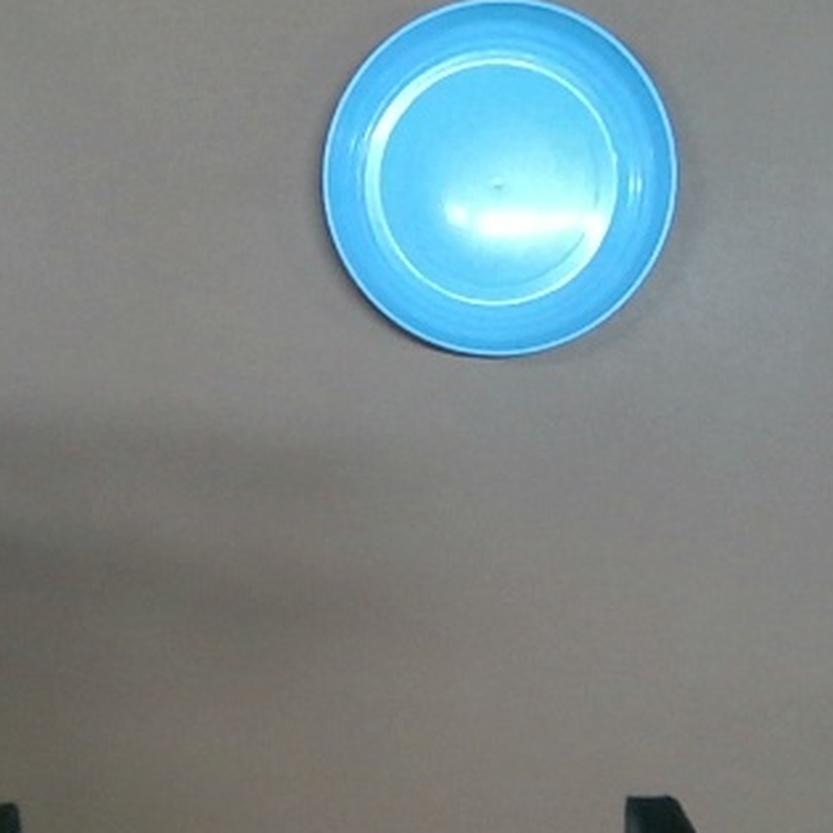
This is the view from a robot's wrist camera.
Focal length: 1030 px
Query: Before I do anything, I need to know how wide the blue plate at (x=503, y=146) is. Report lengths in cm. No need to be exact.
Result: 20 cm.
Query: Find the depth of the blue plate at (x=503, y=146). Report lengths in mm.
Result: 587 mm.
